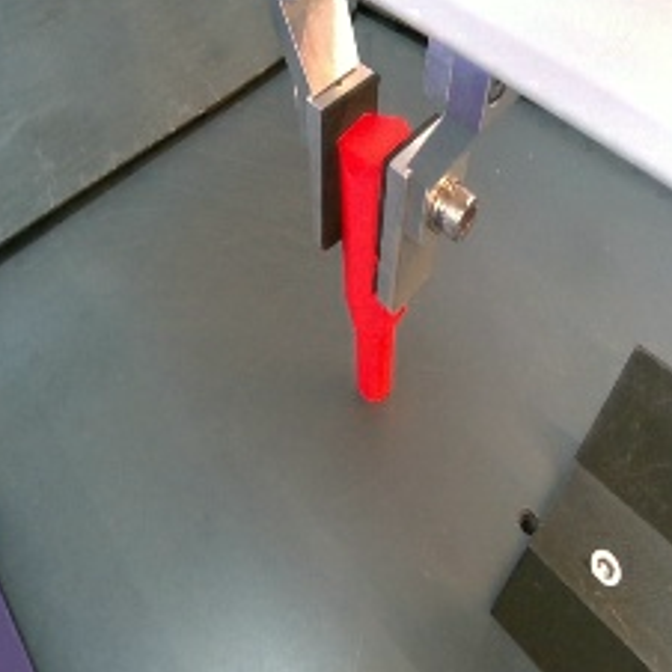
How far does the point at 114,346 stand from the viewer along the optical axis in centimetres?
22.7

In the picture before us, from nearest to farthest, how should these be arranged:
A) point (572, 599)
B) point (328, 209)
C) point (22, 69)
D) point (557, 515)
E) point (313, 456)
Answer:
1. point (572, 599)
2. point (328, 209)
3. point (557, 515)
4. point (313, 456)
5. point (22, 69)

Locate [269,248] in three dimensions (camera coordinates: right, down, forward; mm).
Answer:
(-36, -36, 256)

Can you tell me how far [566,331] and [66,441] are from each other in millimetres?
231

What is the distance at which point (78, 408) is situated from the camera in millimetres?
210

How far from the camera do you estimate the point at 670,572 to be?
15.9 cm

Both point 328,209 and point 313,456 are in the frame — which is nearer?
point 328,209

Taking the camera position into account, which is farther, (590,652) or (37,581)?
(37,581)

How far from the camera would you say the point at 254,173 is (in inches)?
11.36

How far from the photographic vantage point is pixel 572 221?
0.843ft

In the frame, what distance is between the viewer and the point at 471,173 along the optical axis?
28.1cm

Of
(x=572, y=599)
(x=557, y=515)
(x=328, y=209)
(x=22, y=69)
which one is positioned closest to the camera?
(x=572, y=599)

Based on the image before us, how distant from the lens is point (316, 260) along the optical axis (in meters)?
0.250

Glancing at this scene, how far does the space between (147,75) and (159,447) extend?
0.191 meters

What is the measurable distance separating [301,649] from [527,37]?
0.493 ft

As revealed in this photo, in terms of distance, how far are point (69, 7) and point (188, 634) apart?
0.270 m

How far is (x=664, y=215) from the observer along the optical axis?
257 millimetres

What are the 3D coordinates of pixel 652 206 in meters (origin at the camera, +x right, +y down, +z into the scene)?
(0.180, -0.055, 0.261)

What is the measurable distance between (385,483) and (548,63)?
0.462ft

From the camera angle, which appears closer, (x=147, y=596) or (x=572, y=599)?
(x=572, y=599)

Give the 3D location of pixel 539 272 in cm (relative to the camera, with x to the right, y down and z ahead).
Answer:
(10.5, -2.5, 24.0)

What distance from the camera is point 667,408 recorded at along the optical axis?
163mm

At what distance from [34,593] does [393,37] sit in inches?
13.96
